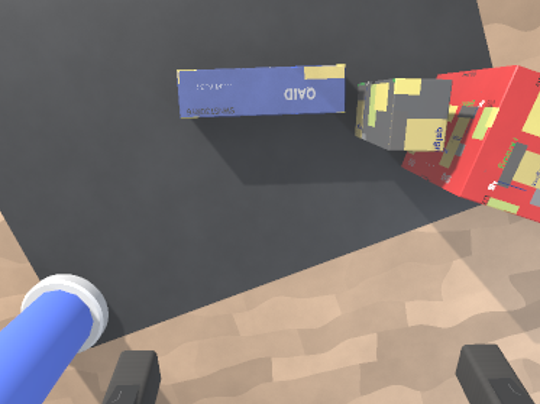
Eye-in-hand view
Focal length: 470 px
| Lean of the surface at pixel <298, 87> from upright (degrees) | 90 |
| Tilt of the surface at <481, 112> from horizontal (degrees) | 90 |
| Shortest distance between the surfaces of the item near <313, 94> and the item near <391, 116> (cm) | 1.9 |
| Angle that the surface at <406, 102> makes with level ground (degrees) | 0 |
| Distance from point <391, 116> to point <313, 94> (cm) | 10.0 |
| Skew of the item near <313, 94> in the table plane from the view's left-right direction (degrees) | 2 |
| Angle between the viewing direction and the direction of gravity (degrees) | 12 |
